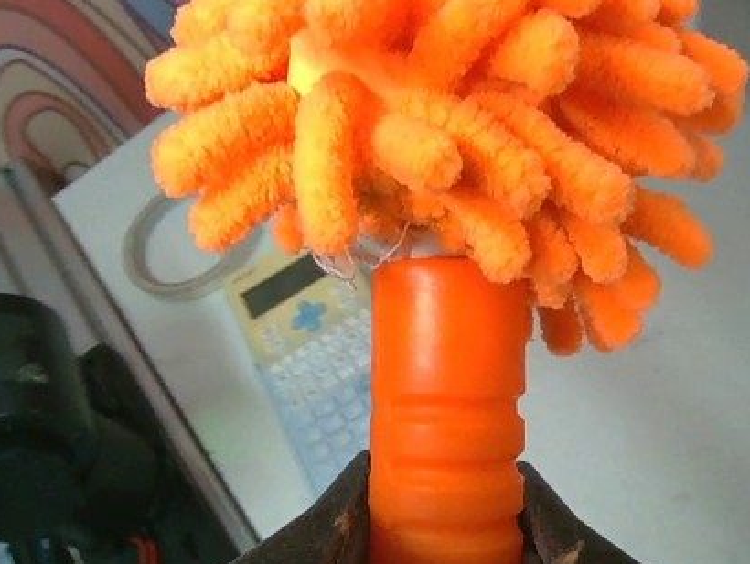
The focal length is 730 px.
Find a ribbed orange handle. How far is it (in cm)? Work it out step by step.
Location: (449, 326)
Endpoints: (373, 538), (521, 541)
Apparent size = √((521 − 373)² + (541 − 538)²) = 148 px
Actual size ≈ 2.2 cm
Depth = focal length × actual size ÷ apparent size = 730 × 2.2 ÷ 148 = 10.9 cm
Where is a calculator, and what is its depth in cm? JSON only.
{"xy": [302, 317], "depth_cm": 40.5}
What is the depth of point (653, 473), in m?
0.34
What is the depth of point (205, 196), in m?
0.09
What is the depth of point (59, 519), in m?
0.32
